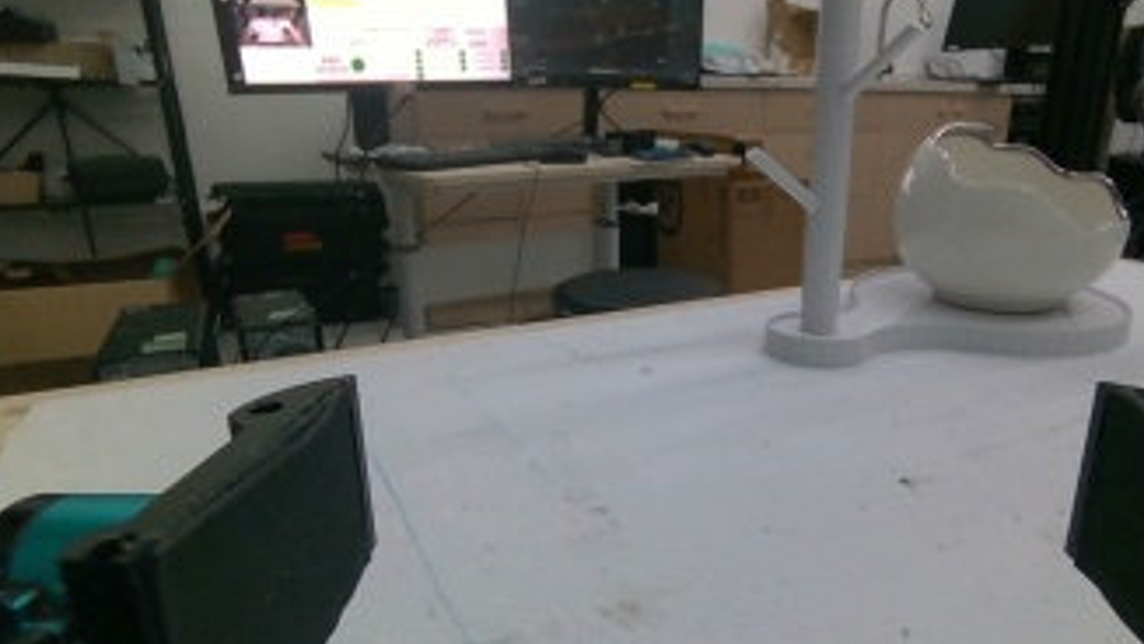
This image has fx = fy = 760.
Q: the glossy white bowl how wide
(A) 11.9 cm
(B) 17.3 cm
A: A
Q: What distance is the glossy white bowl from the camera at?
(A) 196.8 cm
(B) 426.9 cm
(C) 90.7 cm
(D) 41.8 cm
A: D
